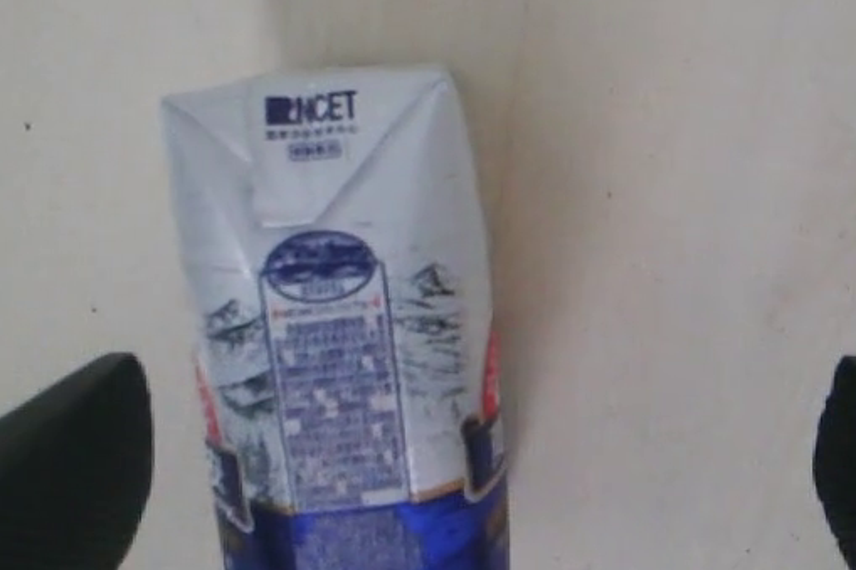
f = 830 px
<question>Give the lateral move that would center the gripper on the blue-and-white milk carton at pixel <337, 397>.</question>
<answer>Left by 0.9 inches.</answer>
